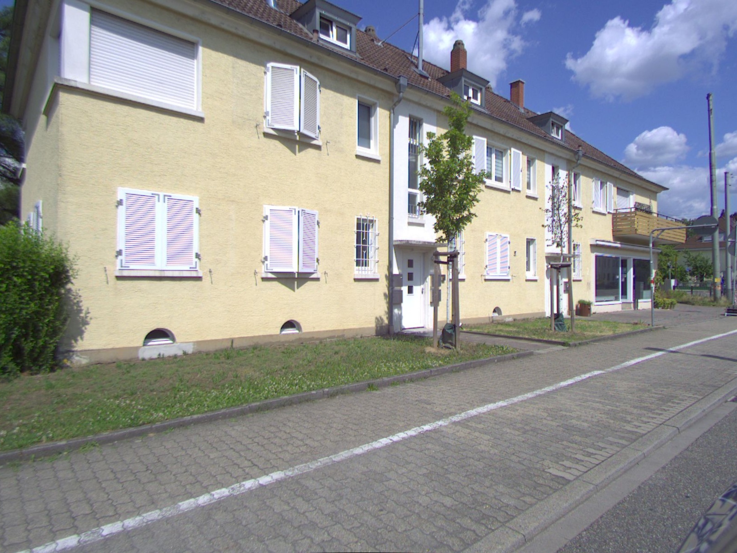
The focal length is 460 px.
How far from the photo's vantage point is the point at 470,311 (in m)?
14.0

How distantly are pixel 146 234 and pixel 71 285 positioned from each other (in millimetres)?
1405

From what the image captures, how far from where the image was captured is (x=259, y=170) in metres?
9.42

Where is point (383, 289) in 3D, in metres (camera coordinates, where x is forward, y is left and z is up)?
(11.69, -0.39, -0.32)

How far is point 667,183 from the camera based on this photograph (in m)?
24.2

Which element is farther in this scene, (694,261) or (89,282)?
(694,261)

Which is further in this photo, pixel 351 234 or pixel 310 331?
pixel 351 234

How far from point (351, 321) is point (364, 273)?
1.18 meters

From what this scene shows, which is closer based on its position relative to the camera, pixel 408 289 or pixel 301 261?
pixel 301 261

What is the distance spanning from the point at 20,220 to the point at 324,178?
19.0ft

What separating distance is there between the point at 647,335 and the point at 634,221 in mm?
10501

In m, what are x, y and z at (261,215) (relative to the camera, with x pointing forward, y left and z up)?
(9.46, 2.22, 1.21)

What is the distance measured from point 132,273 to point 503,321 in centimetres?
1063

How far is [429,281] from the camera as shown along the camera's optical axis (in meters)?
12.9

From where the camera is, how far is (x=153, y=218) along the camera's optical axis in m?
8.02

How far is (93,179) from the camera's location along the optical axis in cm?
747

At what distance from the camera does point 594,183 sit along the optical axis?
64.5 ft

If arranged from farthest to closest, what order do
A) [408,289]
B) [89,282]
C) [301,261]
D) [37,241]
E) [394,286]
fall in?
[408,289] → [394,286] → [301,261] → [89,282] → [37,241]

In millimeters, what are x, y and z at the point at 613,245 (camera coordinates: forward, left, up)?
(20861, -11156, 1357)

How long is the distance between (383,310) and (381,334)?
2.06 ft

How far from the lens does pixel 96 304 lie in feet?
24.6

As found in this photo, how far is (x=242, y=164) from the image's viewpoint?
9189mm

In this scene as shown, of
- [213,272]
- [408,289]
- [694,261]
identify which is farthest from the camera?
[694,261]
